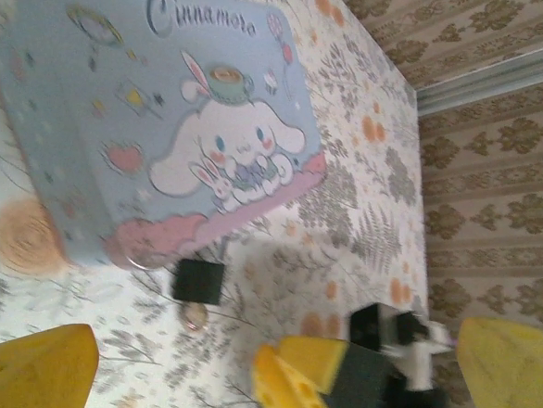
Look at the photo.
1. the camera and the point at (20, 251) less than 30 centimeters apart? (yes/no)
Yes
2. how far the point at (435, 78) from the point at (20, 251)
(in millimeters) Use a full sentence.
The vector from the point at (435, 78) to the point at (20, 251) has a length of 744 millimeters.
